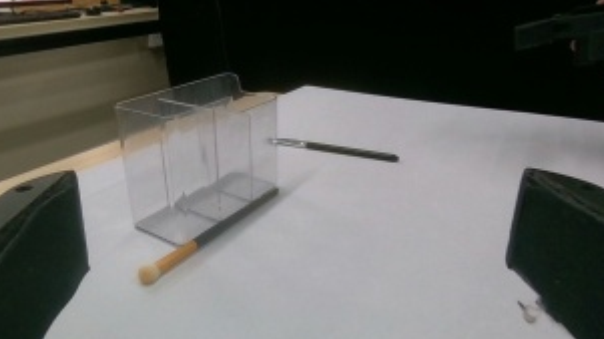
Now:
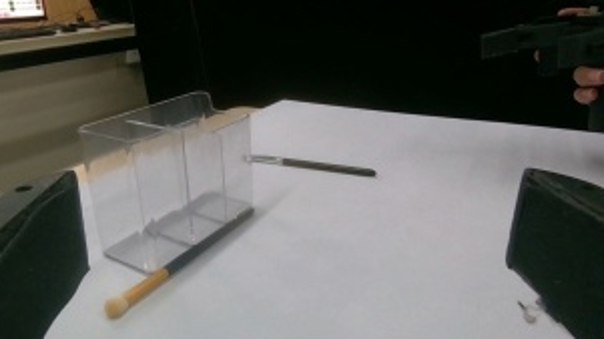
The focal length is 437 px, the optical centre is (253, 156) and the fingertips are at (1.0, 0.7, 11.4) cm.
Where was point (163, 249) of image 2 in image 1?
[192, 223]
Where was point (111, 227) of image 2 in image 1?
[142, 201]
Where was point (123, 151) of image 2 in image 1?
[158, 127]
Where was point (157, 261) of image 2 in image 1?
[186, 234]
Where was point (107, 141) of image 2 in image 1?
[142, 117]
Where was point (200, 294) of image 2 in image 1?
[226, 267]
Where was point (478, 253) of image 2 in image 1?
[499, 238]
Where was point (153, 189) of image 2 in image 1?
[184, 166]
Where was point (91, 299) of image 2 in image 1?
[125, 267]
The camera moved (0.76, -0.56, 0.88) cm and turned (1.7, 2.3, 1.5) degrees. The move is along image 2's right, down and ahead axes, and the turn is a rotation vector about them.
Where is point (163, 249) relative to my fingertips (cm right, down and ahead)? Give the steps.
Match in image 1: (192, 223)
Lens distortion: small
Without the rotation = (192, 223) rotated by (-1.7, -2.3, -1.5) degrees = (176, 239)
Disparity in x = 176 − 163 = 13 px
Pixels from centre = 176 − 253 = -77 px
Depth = (focal length × move right − pixels from centre × move ahead) / disparity = (437 × 0.76 − (-77) × 0.88) / 13 = (332.12 − (-67.76)) / 13 = 399.88 / 13 = 30.8 cm
Right of the camera = (x − centre x) × depth / focal length = (163 − 253) × 30.8 / 437 = -6.3 cm
Down from the camera = (y − centre y) × depth / focal length = (249 − 156) × 30.8 / 437 = 6.6 cm
Offset = (right, down, depth) − fingertips = (-6.3, 6.6, 30.8) − (1.0, 0.7, 11.4) = (-7.3, 5.9, 19.4) cm
Would closing now pinch that exact spot? no
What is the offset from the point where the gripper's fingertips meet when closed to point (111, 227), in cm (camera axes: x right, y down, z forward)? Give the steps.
Match in image 1: (142, 201)
Lens distortion: small, but there's too little parallax to triangulate reliably
Depth by eye ≈ 31.0 cm
Right of the camera = (x − centre x) × depth / focal length = (111 − 253) × 31.0 / 437 = -10.1 cm
Down from the camera = (y − centre y) × depth / focal length = (227 − 156) × 31.0 / 437 = 5.0 cm
Offset = (right, down, depth) − fingertips = (-10.1, 5.0, 31.0) − (1.0, 0.7, 11.4) = (-11.1, 4.3, 19.6) cm
Would closing now pinch that exact spot? no
